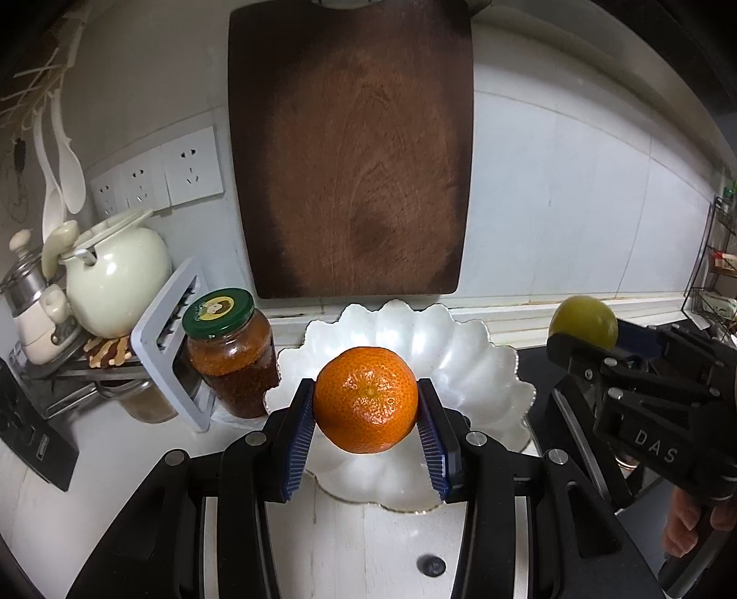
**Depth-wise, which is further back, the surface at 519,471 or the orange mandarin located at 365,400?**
the orange mandarin located at 365,400

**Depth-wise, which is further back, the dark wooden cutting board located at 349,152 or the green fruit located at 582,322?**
the dark wooden cutting board

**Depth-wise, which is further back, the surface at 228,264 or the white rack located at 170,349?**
the surface at 228,264

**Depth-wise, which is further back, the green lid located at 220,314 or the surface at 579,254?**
the surface at 579,254

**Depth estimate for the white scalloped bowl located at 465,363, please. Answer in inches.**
14.1 in

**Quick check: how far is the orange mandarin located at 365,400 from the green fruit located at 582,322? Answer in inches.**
5.0 in

